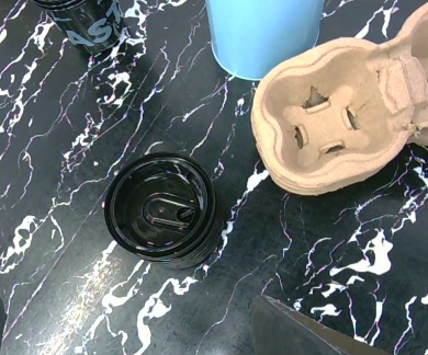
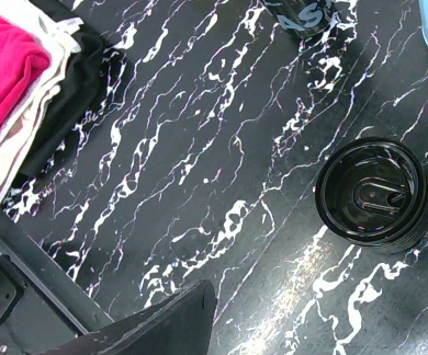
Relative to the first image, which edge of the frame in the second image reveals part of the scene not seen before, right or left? left
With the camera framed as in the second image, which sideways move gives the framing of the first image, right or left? right
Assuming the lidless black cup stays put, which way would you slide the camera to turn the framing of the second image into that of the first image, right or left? right
